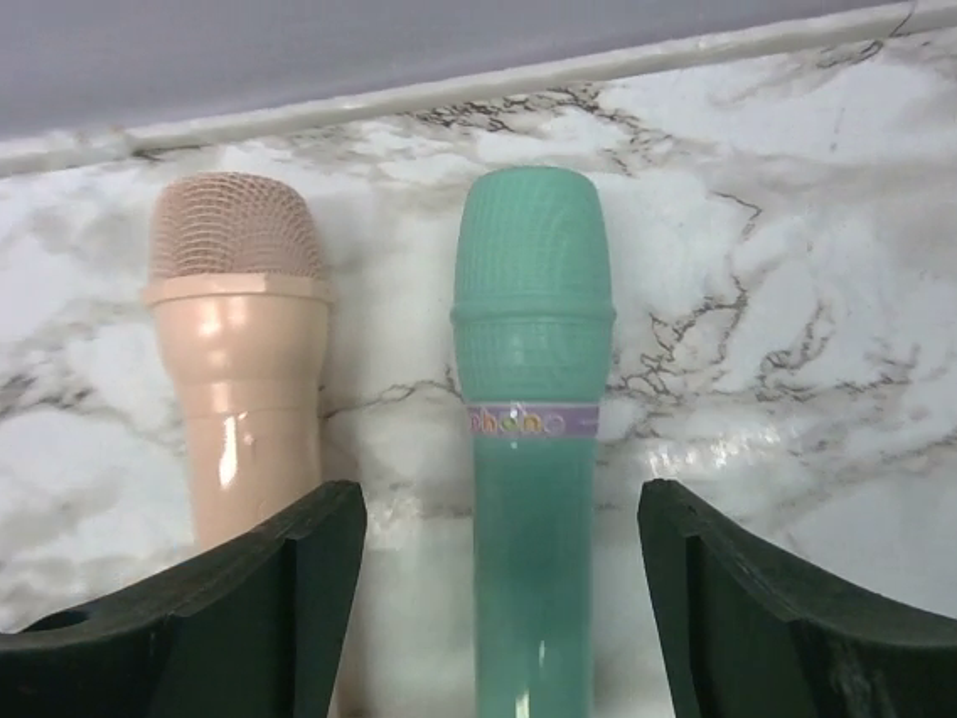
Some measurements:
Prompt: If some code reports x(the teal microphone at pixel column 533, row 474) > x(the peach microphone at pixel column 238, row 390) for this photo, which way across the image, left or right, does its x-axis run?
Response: right

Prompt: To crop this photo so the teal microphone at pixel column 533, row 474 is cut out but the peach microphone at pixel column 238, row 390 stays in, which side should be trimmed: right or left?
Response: right

